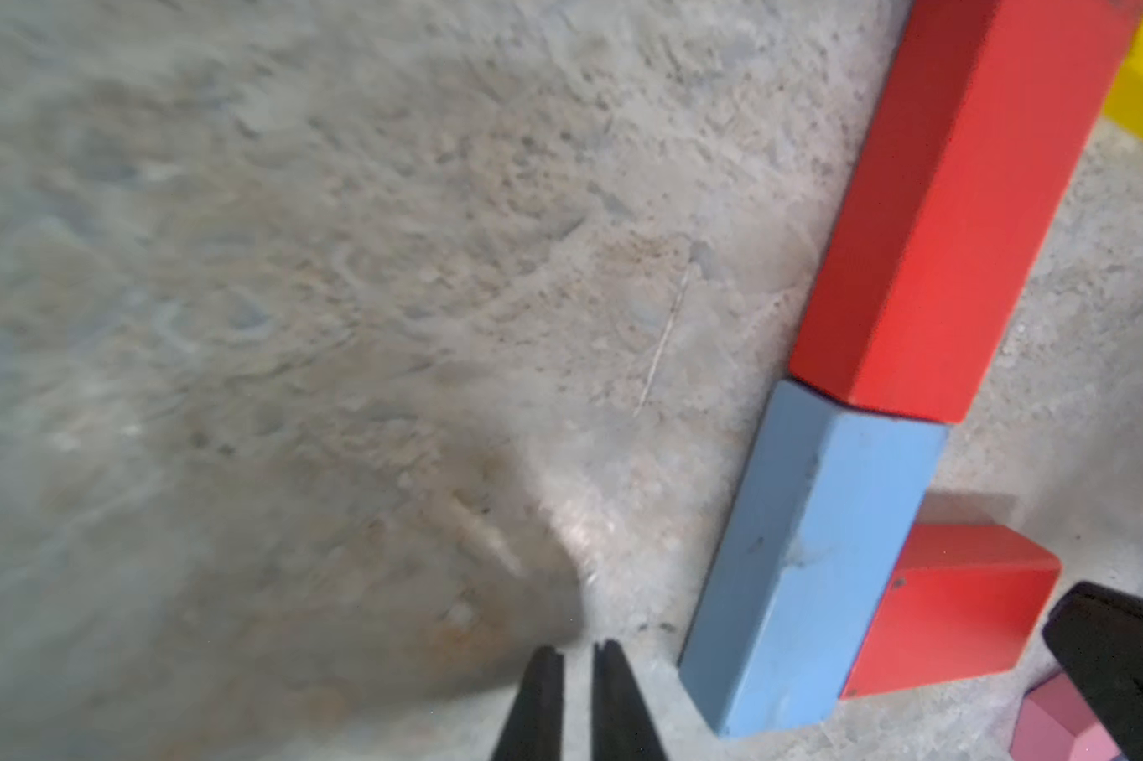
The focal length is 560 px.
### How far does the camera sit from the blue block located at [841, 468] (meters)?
0.092

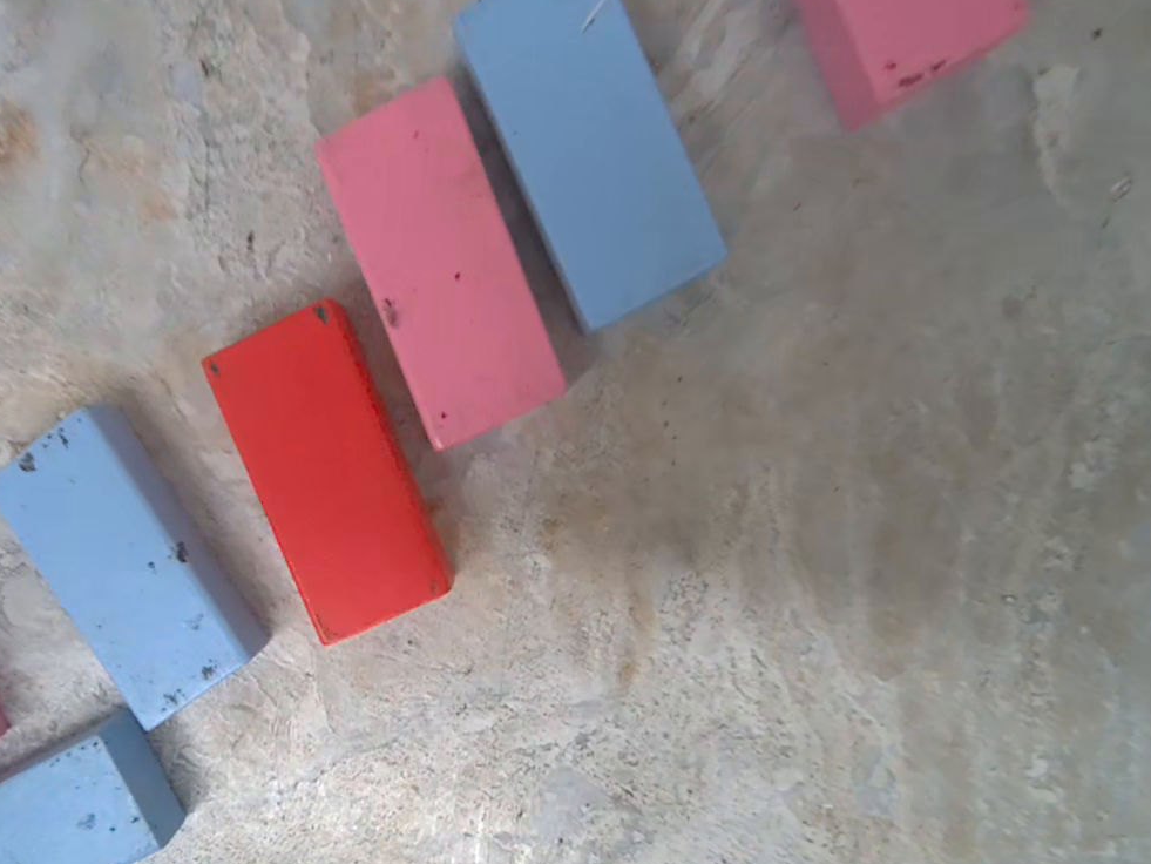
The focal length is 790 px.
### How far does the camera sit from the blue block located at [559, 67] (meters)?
0.146

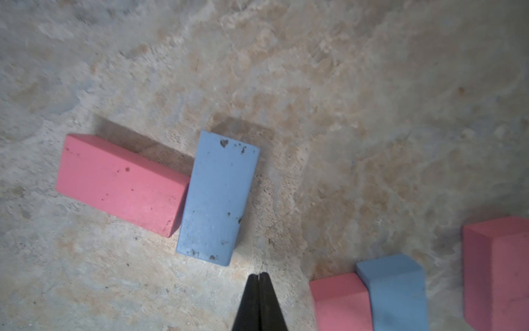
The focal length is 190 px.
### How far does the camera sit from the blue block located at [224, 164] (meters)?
0.088

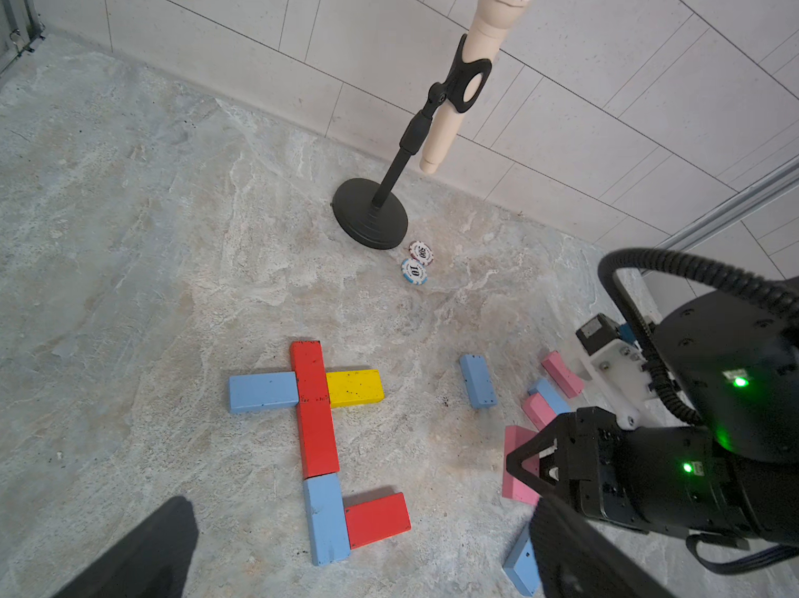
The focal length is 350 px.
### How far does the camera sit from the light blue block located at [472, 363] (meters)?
0.432

